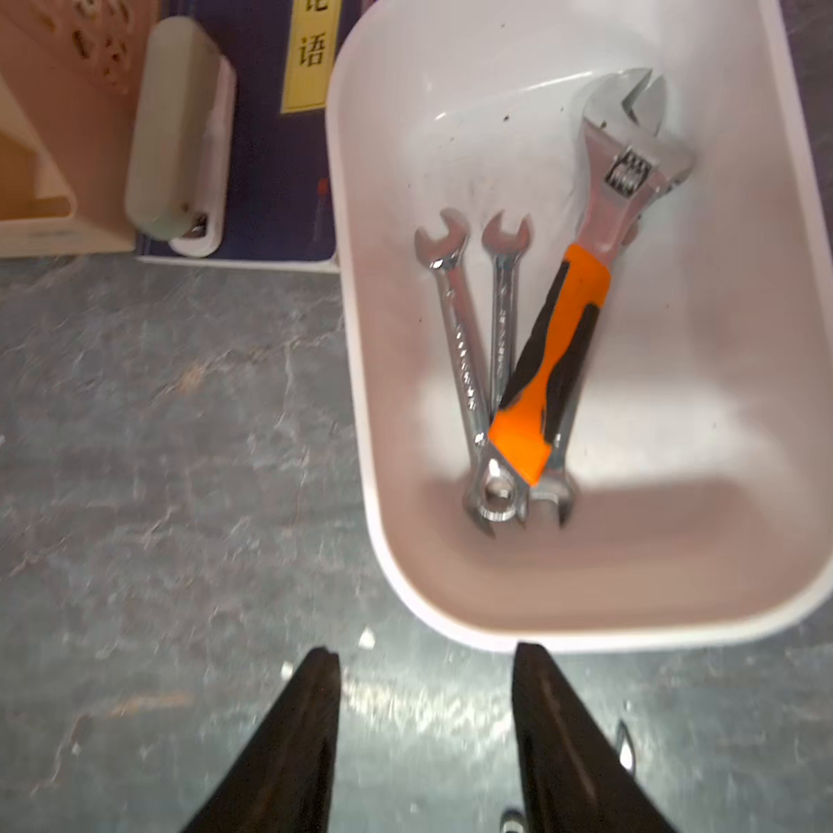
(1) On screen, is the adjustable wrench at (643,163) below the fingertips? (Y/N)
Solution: N.
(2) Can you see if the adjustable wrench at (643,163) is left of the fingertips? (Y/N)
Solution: N.
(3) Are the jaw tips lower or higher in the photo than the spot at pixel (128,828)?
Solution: Higher.
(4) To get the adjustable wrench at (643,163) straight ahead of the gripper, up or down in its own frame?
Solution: up
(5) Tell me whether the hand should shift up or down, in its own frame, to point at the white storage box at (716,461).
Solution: down
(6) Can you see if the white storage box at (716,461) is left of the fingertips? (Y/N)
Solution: N.
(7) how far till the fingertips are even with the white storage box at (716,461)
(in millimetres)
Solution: 116
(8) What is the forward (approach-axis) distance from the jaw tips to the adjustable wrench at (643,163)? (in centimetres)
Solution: 17.8
